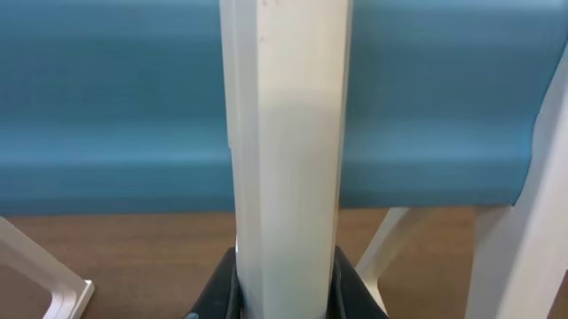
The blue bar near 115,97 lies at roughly 8.3 centimeters from the camera.
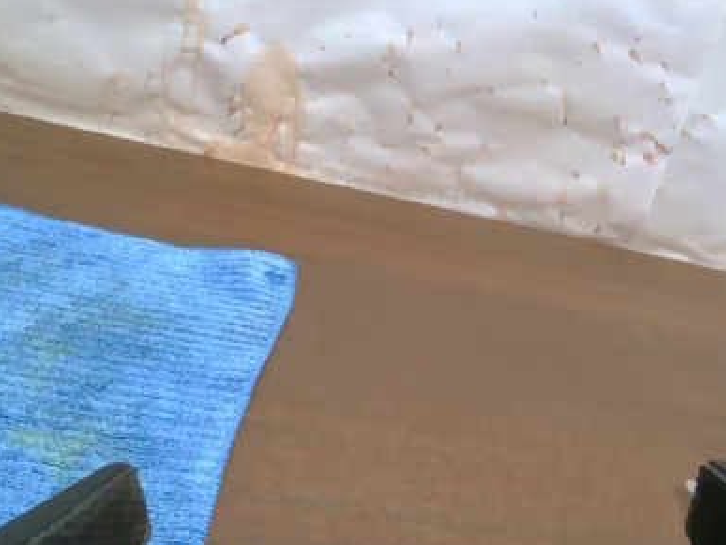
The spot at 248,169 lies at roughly 59.1 centimeters from the camera.
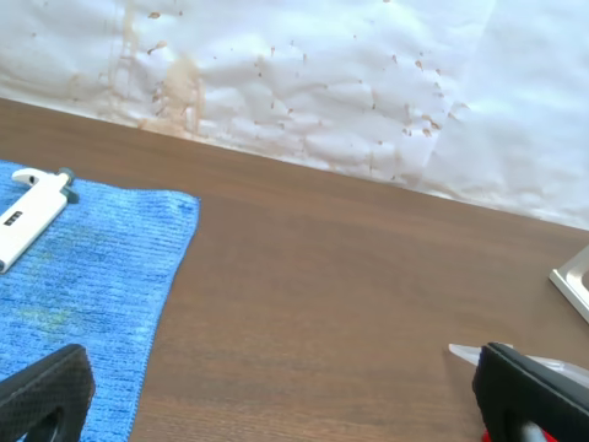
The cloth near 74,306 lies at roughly 28.5 centimeters from the camera.
